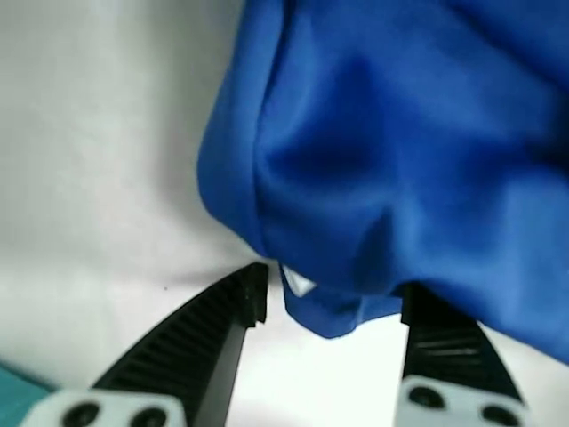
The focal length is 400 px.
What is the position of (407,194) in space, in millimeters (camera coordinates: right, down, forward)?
(31, -5, 101)

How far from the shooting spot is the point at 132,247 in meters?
0.12

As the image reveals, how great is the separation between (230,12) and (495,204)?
0.08m

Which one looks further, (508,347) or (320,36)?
(508,347)

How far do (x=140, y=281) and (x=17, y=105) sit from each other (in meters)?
0.06

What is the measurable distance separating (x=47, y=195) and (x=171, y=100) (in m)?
0.04

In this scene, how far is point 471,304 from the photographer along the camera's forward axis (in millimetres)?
100

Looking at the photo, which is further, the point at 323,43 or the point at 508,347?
the point at 508,347

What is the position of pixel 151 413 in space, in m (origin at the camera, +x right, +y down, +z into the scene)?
(-0.024, 0.036, 0.073)

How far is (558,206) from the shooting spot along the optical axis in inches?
4.02

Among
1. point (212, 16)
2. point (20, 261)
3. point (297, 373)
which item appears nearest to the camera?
point (212, 16)

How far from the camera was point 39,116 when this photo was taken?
0.316 feet

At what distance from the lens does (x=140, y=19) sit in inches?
3.42

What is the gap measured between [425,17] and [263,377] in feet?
0.43

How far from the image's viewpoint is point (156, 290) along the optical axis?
0.421 feet

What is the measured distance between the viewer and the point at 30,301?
0.419 feet

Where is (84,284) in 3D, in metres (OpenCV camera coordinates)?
(-0.062, 0.022, 0.125)

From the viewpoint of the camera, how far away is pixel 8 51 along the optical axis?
0.09m

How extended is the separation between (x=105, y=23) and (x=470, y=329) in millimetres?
107

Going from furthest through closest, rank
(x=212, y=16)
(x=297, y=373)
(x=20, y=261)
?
1. (x=297, y=373)
2. (x=20, y=261)
3. (x=212, y=16)

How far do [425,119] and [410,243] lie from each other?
1.18 inches

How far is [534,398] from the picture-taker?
0.17m

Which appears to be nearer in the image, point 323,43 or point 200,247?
point 323,43
